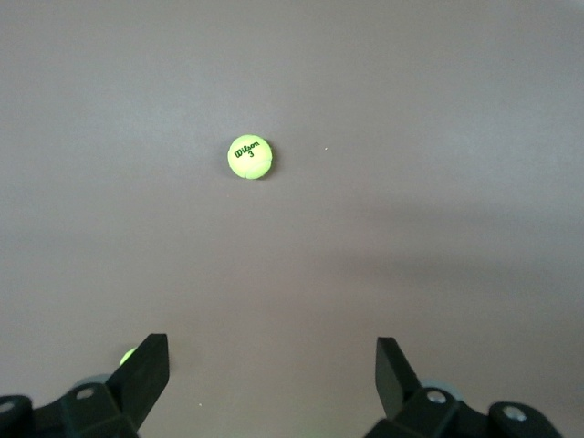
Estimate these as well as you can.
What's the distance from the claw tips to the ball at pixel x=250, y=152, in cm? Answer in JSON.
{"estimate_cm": 41.1}

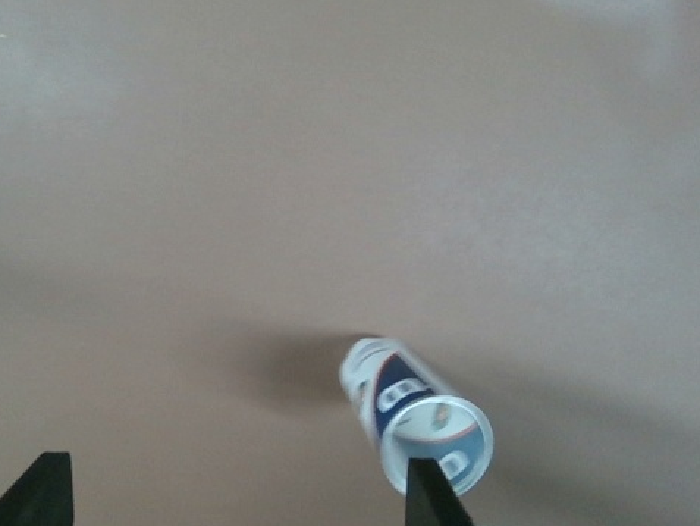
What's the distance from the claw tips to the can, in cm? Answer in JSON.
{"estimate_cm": 24.8}

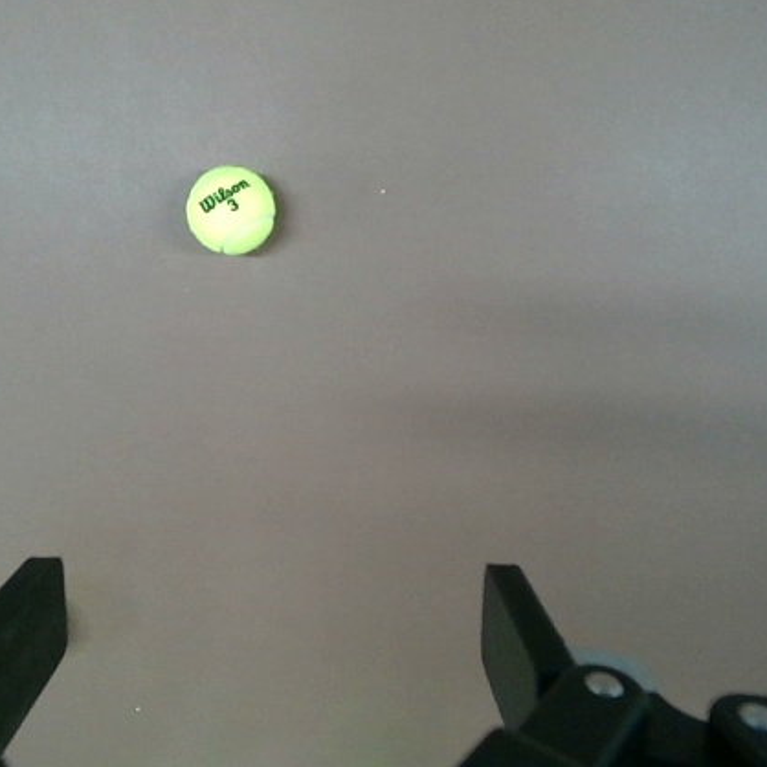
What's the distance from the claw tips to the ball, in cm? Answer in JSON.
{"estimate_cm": 41.0}

